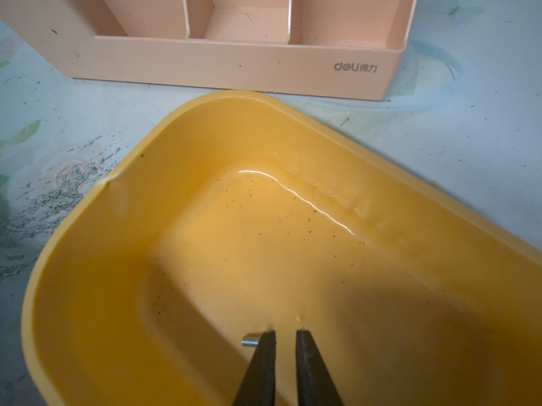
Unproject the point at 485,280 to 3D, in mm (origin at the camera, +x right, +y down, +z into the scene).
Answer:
(116, 39, 117)

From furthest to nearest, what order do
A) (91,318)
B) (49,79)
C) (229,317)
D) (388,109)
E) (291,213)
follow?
(49,79)
(388,109)
(291,213)
(229,317)
(91,318)

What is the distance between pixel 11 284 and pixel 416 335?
0.30m

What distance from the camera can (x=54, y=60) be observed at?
0.23 meters

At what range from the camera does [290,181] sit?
184mm

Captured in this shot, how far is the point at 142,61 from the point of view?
0.21 metres

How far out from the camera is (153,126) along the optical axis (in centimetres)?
22.4

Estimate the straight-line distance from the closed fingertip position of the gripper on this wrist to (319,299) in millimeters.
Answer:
66

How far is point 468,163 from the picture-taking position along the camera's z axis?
0.18 metres

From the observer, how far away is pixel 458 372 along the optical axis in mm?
129

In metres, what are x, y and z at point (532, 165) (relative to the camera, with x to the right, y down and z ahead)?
(0.204, -0.028, 0.170)

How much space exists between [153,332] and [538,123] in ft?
1.09

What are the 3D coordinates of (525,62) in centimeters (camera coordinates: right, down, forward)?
(23.4, -12.1, 20.4)

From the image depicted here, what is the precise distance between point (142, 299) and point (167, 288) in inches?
0.66

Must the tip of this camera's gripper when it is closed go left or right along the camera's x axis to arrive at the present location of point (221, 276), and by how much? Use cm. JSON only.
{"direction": "left", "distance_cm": 3.9}

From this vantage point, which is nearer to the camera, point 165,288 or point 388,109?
point 165,288

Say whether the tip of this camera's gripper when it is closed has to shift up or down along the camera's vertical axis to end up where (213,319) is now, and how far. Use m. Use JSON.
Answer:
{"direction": "down", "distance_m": 0.021}

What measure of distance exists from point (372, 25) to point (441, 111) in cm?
9.5

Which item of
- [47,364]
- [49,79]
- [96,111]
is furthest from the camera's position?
[49,79]

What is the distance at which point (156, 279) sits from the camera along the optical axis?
0.17 metres

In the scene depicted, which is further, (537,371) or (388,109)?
(388,109)

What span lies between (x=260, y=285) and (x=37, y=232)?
0.638 ft

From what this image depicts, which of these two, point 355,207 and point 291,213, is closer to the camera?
point 355,207

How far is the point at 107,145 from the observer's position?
8.73 inches

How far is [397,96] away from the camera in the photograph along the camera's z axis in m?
0.20

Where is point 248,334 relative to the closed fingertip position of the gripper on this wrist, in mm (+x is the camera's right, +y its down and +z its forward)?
(-19, 28, 57)

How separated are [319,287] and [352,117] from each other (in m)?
0.14
